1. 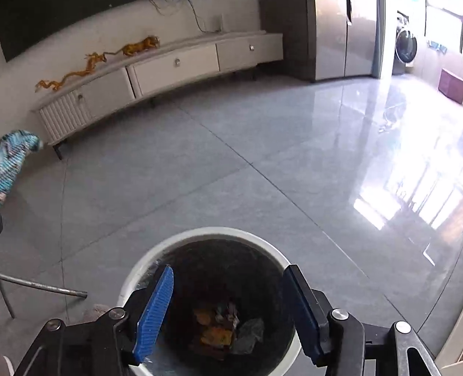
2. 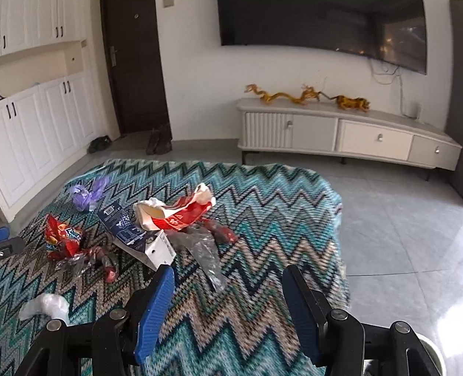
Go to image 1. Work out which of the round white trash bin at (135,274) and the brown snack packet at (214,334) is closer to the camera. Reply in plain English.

The round white trash bin is nearer.

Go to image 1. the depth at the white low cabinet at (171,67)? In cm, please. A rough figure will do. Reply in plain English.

It's 127 cm away.

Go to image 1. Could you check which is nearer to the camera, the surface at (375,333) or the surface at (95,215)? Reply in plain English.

the surface at (375,333)

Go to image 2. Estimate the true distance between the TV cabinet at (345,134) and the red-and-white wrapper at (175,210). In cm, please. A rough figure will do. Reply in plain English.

About 135 cm apart.

